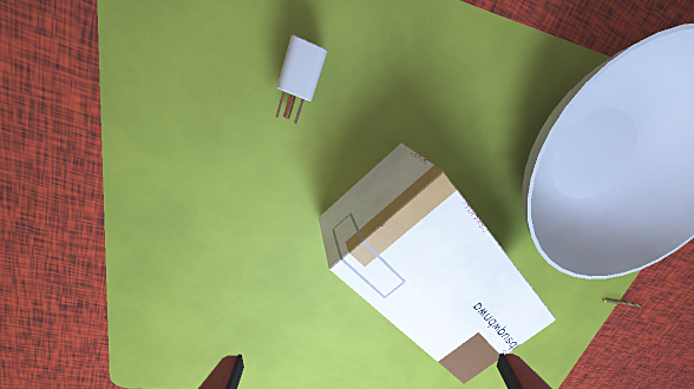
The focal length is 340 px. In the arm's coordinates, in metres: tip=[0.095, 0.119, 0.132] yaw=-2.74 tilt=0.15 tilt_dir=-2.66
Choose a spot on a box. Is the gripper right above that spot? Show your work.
Box: at (431, 265)
Where the gripper would land: (324, 199)
Offset right in the picture ≈ 0.062 m
Offset up in the picture ≈ -0.020 m
Picture right, in the arm's axes = (cos(yaw), sin(yaw)) = (cos(-2.74), sin(-2.74)) = (-0.920, -0.391)
Picture up, in the arm's axes = (-sin(yaw), cos(yaw)) = (0.391, -0.920)
Move = offset right * picture right + offset up * picture up = 0.062 * (-0.920, -0.391) + (-0.020) * (0.391, -0.920) = (-0.065, -0.006) m
New position = tip + move = (0.095, 0.119) + (-0.065, -0.006) = (0.030, 0.113) m
Length of the move = sqrt((-0.065)^2 + (-0.006)^2) = 0.065 m
Lined up (within 0.02 m)? 0.065 >= 0.02, so no
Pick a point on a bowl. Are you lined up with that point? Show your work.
Bowl: at (632, 157)
Where the gripper would land: (324, 199)
Offset right in the picture ≈ 0.276 m
Offset up in the picture ≈ 0.026 m
Picture right, in the arm's axes = (cos(yaw), sin(yaw)) = (cos(-2.74), sin(-2.74)) = (-0.920, -0.391)
Picture up, in the arm's axes = (-sin(yaw), cos(yaw)) = (0.391, -0.920)
Move = offset right * picture right + offset up * picture up = 0.276 * (-0.920, -0.391) + 0.026 * (0.391, -0.920) = (-0.244, -0.132) m
New position = tip + move = (0.095, 0.119) + (-0.244, -0.132) = (-0.149, -0.013) m
Length of the move = sqrt((-0.244)^2 + (-0.132)^2) = 0.277 m
Lined up (within 0.02 m)? 0.277 >= 0.02, so no
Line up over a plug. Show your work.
Plug: at (300, 73)
Where the gripper would land: (324, 199)
Offset right in the picture ≈ -0.015 m
Offset up in the picture ≈ 0.094 m
Picture right, in the arm's axes = (cos(yaw), sin(yaw)) = (cos(-2.74), sin(-2.74)) = (-0.920, -0.391)
Picture up, in the arm's axes = (-sin(yaw), cos(yaw)) = (0.391, -0.920)
Move = offset right * picture right + offset up * picture up = -0.015 * (-0.920, -0.391) + 0.094 * (0.391, -0.920) = (0.051, -0.081) m
New position = tip + move = (0.095, 0.119) + (0.051, -0.081) = (0.146, 0.038) m
Length of the move = sqrt(0.051^2 + (-0.081)^2) = 0.096 m
Lined up before the move (within 0.02 m)? 0.096 >= 0.02, so no
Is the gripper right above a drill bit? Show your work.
Drill bit: at (620, 302)
Where the gripper would land: (324, 199)
Offset right in the picture ≈ 0.332 m
Offset up in the picture ≈ -0.141 m
Picture right, in the arm's axes = (cos(yaw), sin(yaw)) = (cos(-2.74), sin(-2.74)) = (-0.920, -0.391)
Picture up, in the arm's axes = (-sin(yaw), cos(yaw)) = (0.391, -0.920)
Move = offset right * picture right + offset up * picture up = 0.332 * (-0.920, -0.391) + (-0.141) * (0.391, -0.920) = (-0.361, 0.000) m
New position = tip + move = (0.095, 0.119) + (-0.361, 0.000) = (-0.266, 0.119) m
Length of the move = sqrt((-0.361)^2 + 0.000^2) = 0.361 m
Lined up (within 0.02 m)? 0.361 >= 0.02, so no
